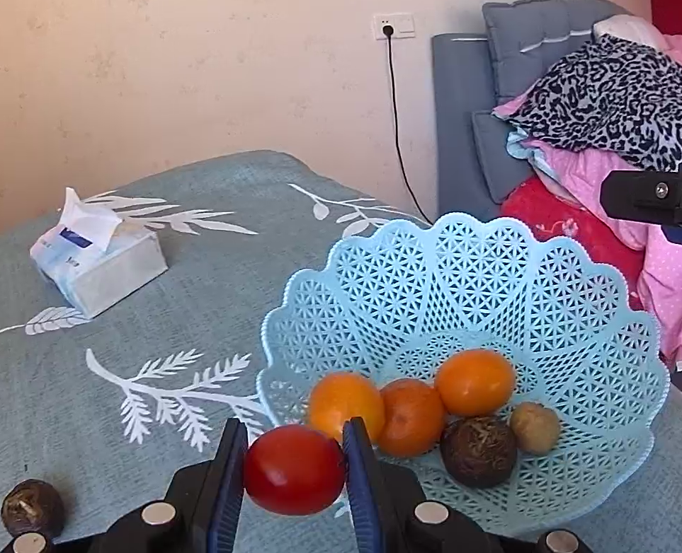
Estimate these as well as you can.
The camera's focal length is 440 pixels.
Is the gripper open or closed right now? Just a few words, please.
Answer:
Closed around an object
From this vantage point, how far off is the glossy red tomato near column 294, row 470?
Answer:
9.4 centimeters
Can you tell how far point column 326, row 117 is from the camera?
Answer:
130.6 centimeters
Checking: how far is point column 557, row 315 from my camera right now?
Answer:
25.4 centimeters
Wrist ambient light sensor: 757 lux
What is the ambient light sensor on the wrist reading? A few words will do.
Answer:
757 lux
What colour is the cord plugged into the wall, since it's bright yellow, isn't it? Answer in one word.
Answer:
Black
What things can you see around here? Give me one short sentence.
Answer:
I can see a lattice basket of round fruits, a tomato, a dark round item, a tissue pack, a leaf-patterned cloth, a wall socket with a cord, and a pile of fabrics.
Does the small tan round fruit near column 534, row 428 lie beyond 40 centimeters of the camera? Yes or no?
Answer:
no
